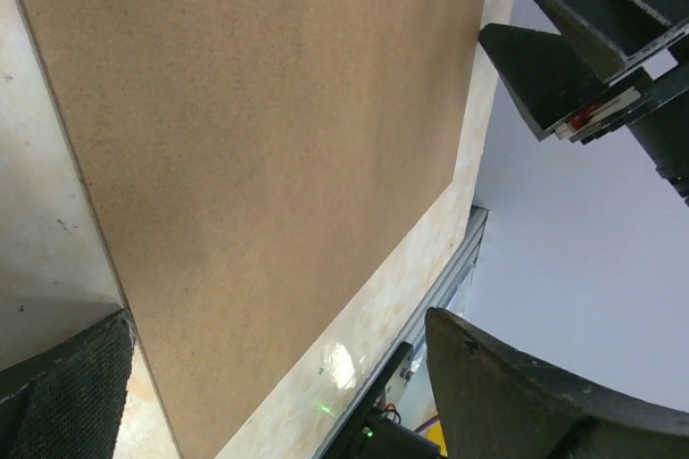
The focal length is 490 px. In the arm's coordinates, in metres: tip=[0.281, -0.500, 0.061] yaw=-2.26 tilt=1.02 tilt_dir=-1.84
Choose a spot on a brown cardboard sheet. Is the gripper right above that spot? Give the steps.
Brown cardboard sheet: pixel (260, 100)
Where the gripper would land: (189, 282)
Gap right in the image ≈ 0.035 m
Gap up in the image ≈ 0.055 m
Image right, in the arm's axes = (cos(yaw), sin(yaw)) = (cos(-2.26), sin(-2.26)) = (-0.636, -0.772)
Image up, in the arm's axes = (-sin(yaw), cos(yaw)) = (0.772, -0.636)
Move = gap right · image right + gap up · image up = 0.035 · (-0.636, -0.772) + 0.055 · (0.772, -0.636) = (0.020, -0.062) m
New position = tip + move = (0.281, -0.500) + (0.020, -0.062) = (0.301, -0.562) m
Length of the move = √(0.020² + (-0.062)²) = 0.065 m
Lined up (within 0.02 m)? 0.065 ≥ 0.02, so no
